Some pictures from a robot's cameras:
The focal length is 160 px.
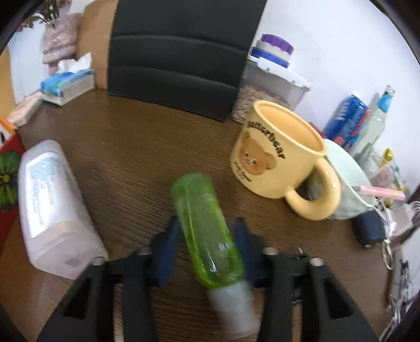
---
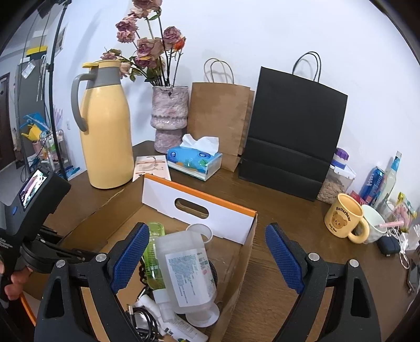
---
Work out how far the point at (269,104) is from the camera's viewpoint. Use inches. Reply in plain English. 13.8 inches or so.
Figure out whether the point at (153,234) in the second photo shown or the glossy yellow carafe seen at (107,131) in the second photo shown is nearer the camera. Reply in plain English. The point at (153,234) in the second photo shown.
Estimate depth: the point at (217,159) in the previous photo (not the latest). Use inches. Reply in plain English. Maybe 7.5 inches.
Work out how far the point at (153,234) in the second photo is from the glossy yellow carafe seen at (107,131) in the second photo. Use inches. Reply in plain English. Roughly 9.7 inches in a straight line.
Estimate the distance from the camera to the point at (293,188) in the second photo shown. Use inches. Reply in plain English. Maybe 16.2 inches.
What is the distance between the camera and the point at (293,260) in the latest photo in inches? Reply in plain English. Its depth is about 2.6 inches.
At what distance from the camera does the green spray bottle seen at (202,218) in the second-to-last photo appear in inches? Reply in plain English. I'd say 4.2 inches.
